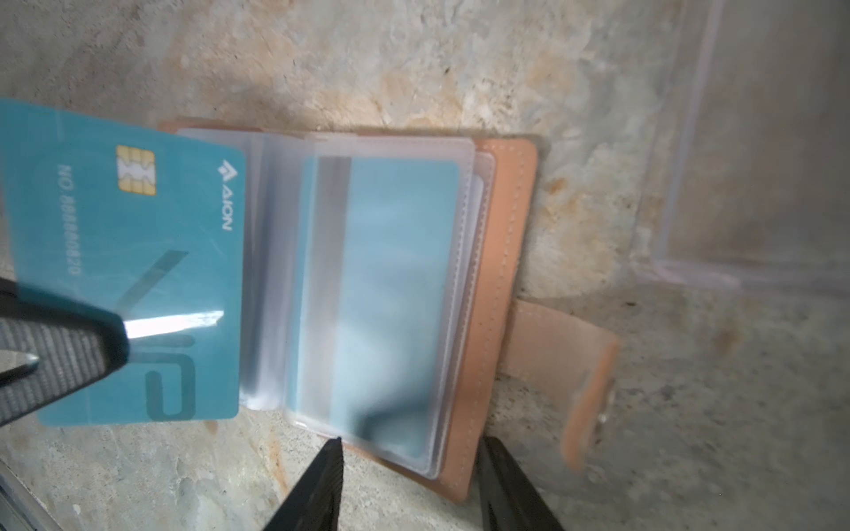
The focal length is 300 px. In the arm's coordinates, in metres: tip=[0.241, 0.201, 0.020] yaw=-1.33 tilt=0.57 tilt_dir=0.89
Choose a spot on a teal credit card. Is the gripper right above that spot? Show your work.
Teal credit card: at (125, 202)
Going straight down, the gripper lands at: (424, 435)
Gap right in the picture: about -0.075 m
Gap up in the picture: about 0.072 m
Picture right, in the arm's axes = (cos(yaw), sin(yaw)) = (cos(-1.33), sin(-1.33)) = (0.238, -0.971)
Picture up, in the arm's axes = (-sin(yaw), cos(yaw)) = (0.971, 0.238)
Move = gap right * picture right + gap up * picture up = -0.075 * (0.238, -0.971) + 0.072 * (0.971, 0.238) = (0.052, 0.090) m
Target = tip + move = (0.241, 0.201) + (0.052, 0.090) = (0.293, 0.291) m
Distance to move = sqrt(0.052^2 + 0.090^2) = 0.104 m
Lined up (within 0.02 m)? 0.104 >= 0.02, so no
